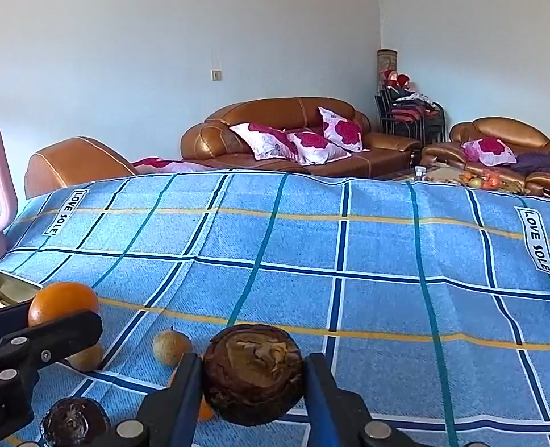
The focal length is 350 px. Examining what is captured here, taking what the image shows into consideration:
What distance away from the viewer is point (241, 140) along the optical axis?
241.8 centimetres

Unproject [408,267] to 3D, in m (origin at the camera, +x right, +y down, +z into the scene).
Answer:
(0.127, 0.039, 0.312)

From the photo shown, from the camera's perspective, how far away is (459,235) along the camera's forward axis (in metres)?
0.325

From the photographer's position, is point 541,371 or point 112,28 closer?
point 541,371

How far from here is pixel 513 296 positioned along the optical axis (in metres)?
0.269

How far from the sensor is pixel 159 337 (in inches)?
8.42

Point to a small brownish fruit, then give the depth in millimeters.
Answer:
(171, 347), 208 millimeters

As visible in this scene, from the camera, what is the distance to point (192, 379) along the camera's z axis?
0.094 m

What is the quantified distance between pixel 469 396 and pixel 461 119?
4144 millimetres

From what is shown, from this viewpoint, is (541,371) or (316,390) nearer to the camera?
(316,390)

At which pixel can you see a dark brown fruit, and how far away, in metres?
(252, 373), 0.104 metres

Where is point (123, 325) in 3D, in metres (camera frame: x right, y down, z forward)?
(-0.122, 0.080, 0.254)

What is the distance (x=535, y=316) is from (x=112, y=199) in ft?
1.700

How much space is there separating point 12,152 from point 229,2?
207.9 cm

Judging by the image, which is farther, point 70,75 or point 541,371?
point 70,75

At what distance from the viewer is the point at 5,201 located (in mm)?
370

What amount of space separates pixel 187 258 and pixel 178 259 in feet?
0.036

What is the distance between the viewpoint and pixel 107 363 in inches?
8.45

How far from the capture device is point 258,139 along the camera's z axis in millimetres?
2333
